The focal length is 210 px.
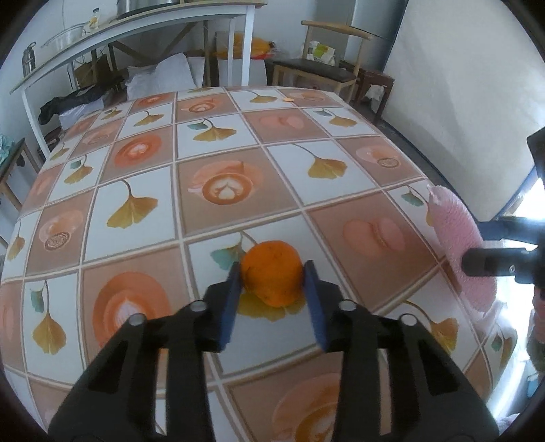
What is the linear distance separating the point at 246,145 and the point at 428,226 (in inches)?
8.48

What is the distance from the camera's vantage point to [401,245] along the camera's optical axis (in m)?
0.15

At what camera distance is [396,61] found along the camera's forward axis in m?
1.15

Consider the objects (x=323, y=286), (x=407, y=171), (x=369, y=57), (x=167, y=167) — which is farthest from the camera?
(x=369, y=57)

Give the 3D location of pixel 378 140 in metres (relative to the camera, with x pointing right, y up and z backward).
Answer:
(0.157, 0.113, -0.271)

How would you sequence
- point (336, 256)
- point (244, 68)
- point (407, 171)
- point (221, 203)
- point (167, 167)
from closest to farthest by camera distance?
1. point (336, 256)
2. point (221, 203)
3. point (167, 167)
4. point (407, 171)
5. point (244, 68)

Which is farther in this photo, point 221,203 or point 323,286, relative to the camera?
point 221,203

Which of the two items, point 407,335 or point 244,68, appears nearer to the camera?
point 407,335

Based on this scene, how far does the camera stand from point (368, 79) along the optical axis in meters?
1.02

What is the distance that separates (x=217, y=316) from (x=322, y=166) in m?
0.18

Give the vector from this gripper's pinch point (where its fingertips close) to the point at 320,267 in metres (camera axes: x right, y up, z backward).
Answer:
(0.032, 0.000, -0.008)

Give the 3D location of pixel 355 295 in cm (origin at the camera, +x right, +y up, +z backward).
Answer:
(5.5, -5.3, -12.6)

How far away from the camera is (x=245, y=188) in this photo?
17.9 centimetres

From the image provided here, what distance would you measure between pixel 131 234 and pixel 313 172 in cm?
17.5

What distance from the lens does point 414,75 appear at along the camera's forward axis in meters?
1.06

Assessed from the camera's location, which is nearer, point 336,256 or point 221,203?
point 336,256

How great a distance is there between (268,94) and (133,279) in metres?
0.36

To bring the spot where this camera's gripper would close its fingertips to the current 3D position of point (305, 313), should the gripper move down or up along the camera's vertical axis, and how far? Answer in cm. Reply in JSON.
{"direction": "down", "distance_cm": 2.5}

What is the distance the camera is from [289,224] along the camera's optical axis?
159 millimetres

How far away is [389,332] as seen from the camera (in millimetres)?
62

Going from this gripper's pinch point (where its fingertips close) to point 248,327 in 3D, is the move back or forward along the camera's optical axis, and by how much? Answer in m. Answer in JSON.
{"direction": "back", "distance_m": 0.022}

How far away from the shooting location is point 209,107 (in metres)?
0.29

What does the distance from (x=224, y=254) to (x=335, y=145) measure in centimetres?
19.0

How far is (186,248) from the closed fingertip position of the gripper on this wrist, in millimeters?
63

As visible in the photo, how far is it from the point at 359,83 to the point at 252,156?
1311 mm

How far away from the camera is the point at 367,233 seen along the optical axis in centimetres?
16.0

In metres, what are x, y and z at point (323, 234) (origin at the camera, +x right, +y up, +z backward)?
(0.038, -0.014, -0.156)
